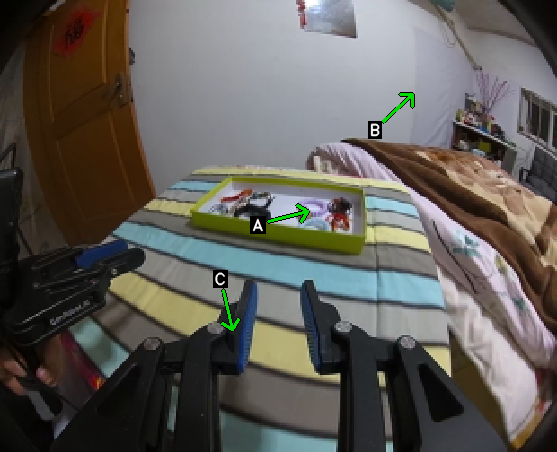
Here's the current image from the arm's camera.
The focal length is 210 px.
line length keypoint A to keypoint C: 29.7 cm.
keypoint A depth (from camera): 35.8 cm.
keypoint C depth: 7.9 cm.
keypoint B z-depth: 123.3 cm.
